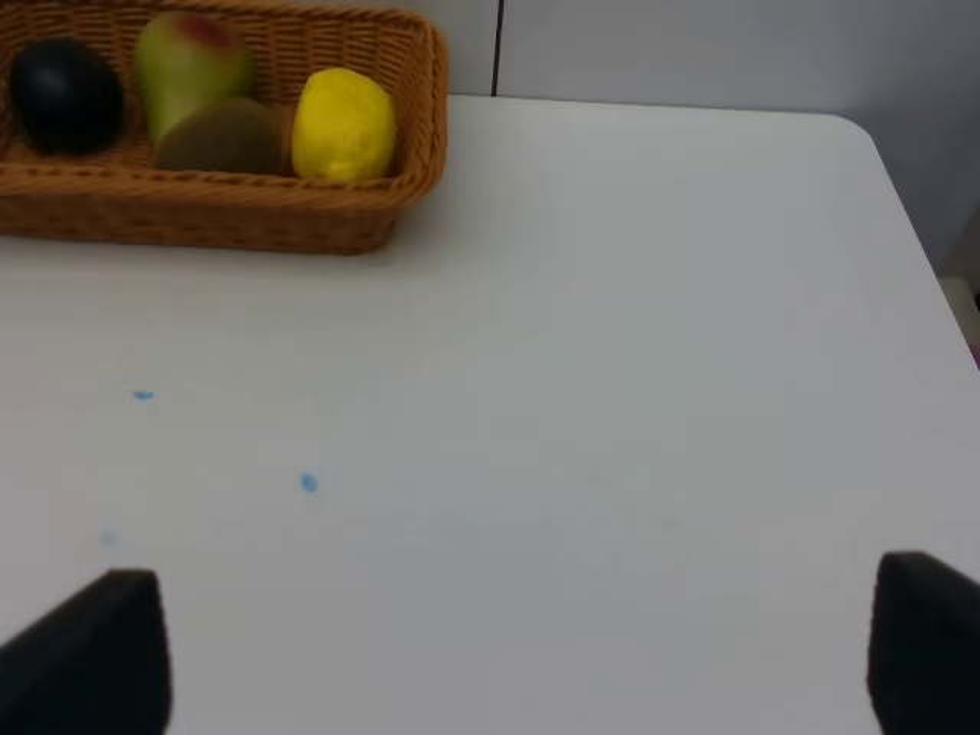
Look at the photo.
| the tan basket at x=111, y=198 lateral side relative to the gripper | Left. |
| jaw tips to the tan basket forward along the gripper's axis | 37.4 cm. |
